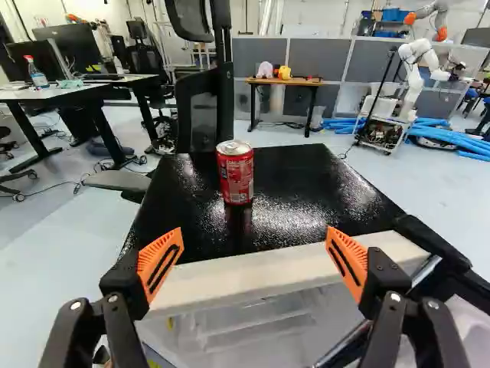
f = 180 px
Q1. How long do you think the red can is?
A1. 10.8 centimeters

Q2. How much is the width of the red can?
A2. 5.4 centimeters

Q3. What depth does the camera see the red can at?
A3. 27.0 centimeters

